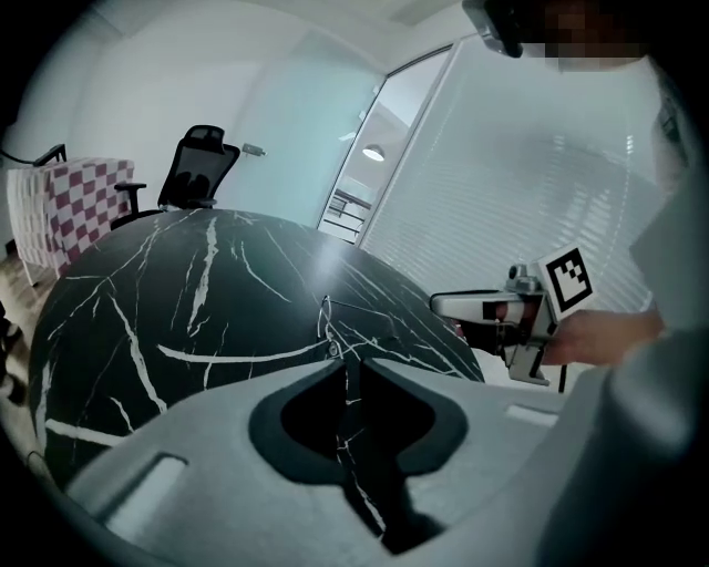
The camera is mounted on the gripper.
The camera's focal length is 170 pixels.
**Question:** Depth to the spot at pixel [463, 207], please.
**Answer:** 0.514m.

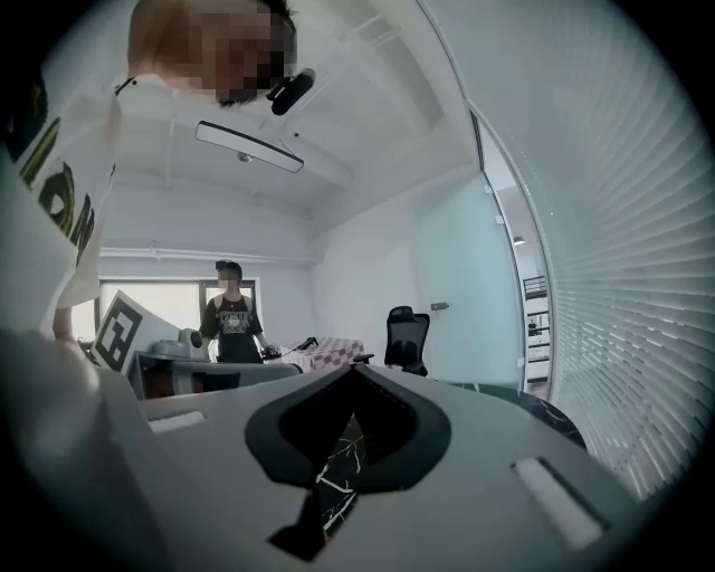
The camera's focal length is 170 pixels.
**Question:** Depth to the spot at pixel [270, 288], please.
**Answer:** 2.817m.

